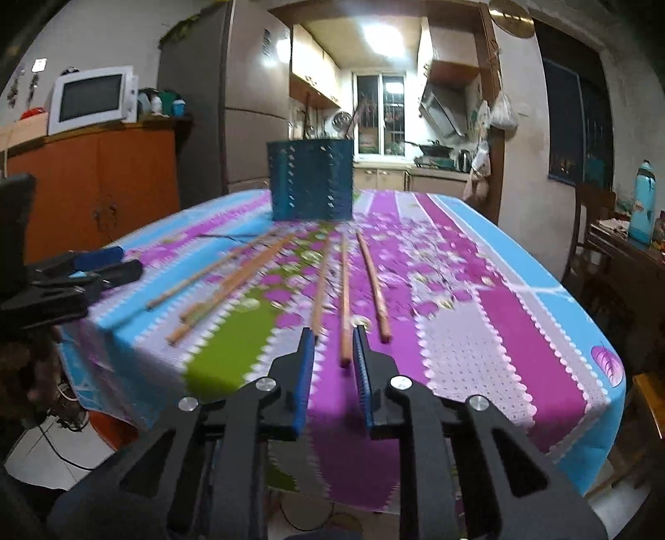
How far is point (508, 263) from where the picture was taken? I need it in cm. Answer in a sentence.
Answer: In camera coordinates, point (508, 263) has a depth of 26 cm.
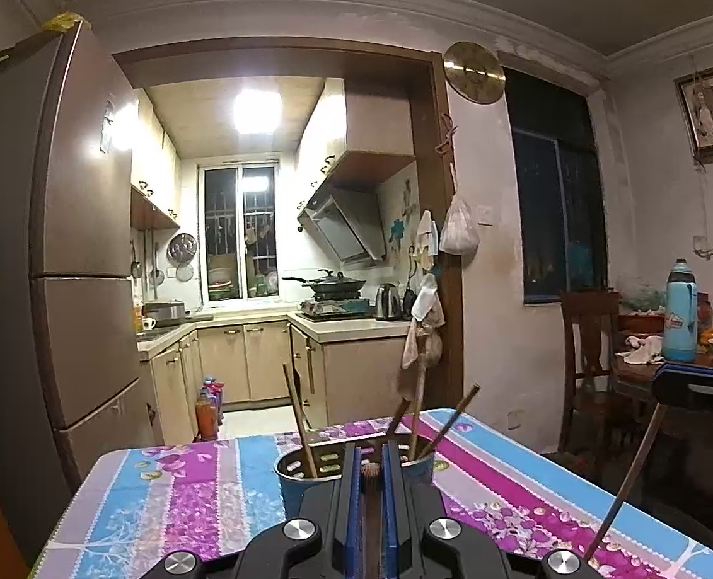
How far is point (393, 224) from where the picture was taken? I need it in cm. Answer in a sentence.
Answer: In camera coordinates, point (393, 224) has a depth of 232 cm.
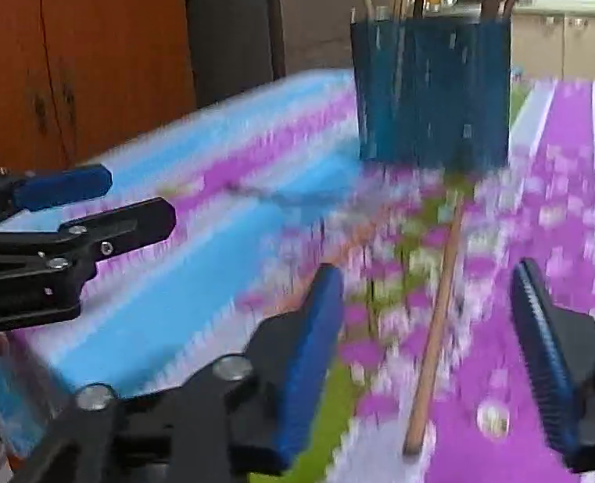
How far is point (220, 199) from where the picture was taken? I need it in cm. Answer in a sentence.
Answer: In camera coordinates, point (220, 199) has a depth of 43 cm.
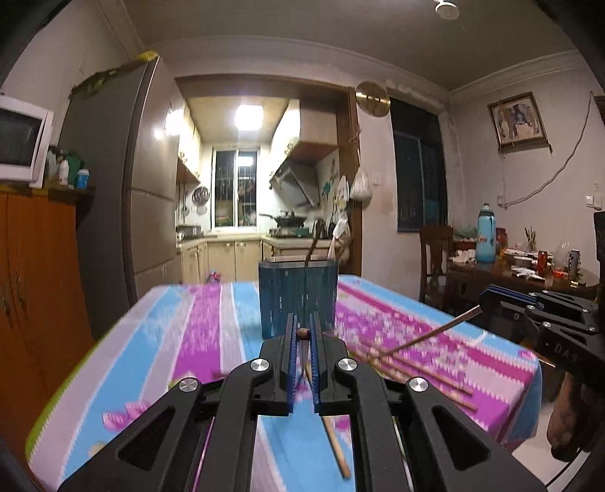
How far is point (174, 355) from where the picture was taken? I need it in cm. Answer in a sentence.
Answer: In camera coordinates, point (174, 355) has a depth of 32 cm.
